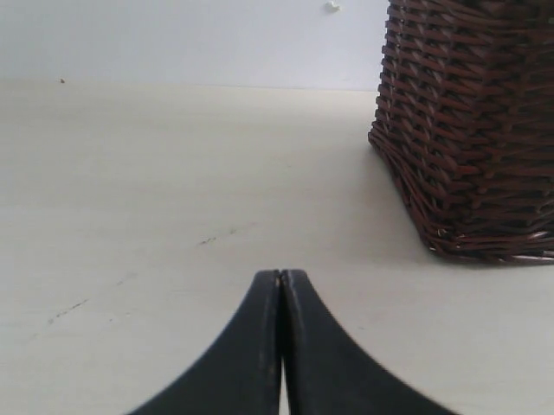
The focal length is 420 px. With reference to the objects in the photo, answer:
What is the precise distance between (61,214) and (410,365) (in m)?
0.320

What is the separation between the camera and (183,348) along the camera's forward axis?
0.290m

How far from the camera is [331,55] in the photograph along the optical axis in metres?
0.648

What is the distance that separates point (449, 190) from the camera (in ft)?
1.201

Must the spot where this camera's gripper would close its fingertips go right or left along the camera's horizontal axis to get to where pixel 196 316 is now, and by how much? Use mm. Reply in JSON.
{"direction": "left", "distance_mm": 59}

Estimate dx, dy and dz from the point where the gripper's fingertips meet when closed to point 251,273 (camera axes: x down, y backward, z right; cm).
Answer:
(3.8, -22.9, -2.1)

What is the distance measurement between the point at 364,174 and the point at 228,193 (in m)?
0.157

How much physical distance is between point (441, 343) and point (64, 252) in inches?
11.92

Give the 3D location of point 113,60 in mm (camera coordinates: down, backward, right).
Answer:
(-189, -637, -240)

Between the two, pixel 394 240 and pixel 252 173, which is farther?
pixel 252 173

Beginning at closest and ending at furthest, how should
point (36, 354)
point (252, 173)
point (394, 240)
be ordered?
point (36, 354) < point (394, 240) < point (252, 173)

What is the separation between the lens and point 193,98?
61.9 centimetres

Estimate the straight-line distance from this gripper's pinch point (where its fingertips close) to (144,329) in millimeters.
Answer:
214

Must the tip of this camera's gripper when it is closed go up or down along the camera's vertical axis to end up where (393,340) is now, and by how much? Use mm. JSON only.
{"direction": "down", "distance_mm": 77}

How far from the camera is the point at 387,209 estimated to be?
43.0 centimetres

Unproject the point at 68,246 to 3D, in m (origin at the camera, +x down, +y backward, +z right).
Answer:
(0.049, -0.361, -0.174)

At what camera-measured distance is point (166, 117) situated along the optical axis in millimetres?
566

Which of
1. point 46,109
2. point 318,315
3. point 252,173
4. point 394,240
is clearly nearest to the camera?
point 318,315

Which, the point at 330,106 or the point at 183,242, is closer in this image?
the point at 183,242

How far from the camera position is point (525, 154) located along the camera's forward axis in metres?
0.333

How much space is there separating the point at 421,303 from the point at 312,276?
0.086 metres

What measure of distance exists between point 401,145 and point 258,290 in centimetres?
38.0

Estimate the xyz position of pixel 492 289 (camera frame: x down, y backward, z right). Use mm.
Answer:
(83, -352, 177)

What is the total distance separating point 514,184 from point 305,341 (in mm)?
325

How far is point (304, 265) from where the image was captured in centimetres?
35.8

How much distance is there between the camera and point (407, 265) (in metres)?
0.367
